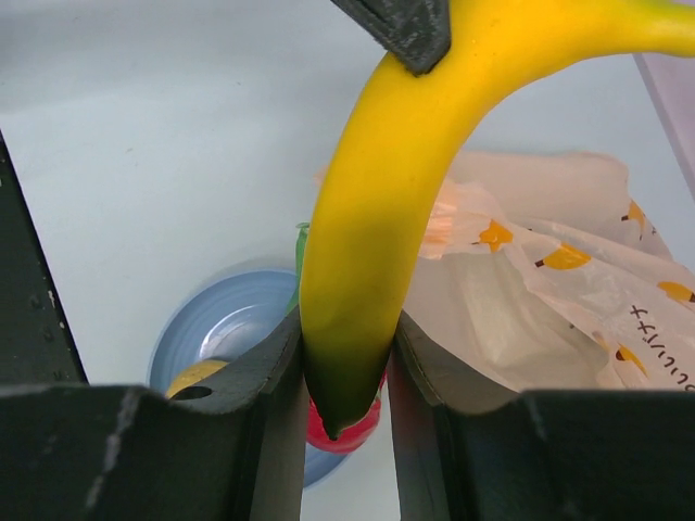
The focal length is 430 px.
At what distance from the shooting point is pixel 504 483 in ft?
0.128

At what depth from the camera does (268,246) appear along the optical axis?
1.355 ft

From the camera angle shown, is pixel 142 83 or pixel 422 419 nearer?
pixel 422 419

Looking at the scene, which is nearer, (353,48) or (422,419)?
(422,419)

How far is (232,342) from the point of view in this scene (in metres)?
0.387

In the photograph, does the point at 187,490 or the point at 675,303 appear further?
the point at 675,303

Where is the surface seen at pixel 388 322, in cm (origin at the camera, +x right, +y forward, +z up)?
(1.1, 11.2, -1.7)

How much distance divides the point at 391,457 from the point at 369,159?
14.88 inches

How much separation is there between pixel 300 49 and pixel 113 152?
21.4 cm

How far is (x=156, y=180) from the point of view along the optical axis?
0.403 m

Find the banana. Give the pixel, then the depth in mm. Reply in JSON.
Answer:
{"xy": [380, 185], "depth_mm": 99}

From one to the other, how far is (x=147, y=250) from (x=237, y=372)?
1.137 feet

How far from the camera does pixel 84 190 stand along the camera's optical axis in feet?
1.277

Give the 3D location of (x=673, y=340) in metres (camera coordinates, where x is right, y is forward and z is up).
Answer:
(0.231, 0.293, -0.059)

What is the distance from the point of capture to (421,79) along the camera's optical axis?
0.096 meters

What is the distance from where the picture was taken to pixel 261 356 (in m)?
0.096

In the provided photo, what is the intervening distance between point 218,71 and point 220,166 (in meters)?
0.100

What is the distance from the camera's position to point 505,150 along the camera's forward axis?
1.568ft
